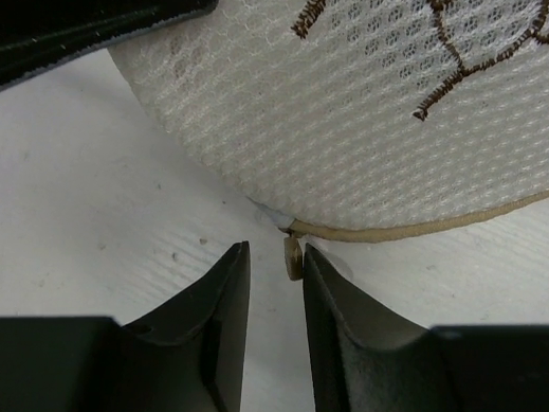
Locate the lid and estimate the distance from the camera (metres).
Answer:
(385, 93), 0.093 metres

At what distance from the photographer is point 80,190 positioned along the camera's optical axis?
203 mm

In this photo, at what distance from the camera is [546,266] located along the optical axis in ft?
0.56

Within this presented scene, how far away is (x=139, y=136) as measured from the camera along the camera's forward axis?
19.9 centimetres

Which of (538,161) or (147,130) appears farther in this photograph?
(147,130)

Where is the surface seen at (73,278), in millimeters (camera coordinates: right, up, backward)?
(-97, -35, -201)

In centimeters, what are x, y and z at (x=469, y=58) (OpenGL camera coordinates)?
(4.3, 3.2, -8.9)

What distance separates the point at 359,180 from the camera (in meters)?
0.11

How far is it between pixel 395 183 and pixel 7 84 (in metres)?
0.09

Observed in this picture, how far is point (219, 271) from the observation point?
0.383ft

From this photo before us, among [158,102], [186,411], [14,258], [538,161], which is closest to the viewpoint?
[186,411]

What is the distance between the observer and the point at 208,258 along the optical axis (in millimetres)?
192

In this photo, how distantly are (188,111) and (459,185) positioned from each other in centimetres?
7.7

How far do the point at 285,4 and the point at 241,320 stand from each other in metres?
0.08

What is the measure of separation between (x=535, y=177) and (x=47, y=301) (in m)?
0.21

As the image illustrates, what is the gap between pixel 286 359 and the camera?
0.18 meters

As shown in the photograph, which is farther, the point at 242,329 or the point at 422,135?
the point at 242,329

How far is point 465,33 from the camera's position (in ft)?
0.28
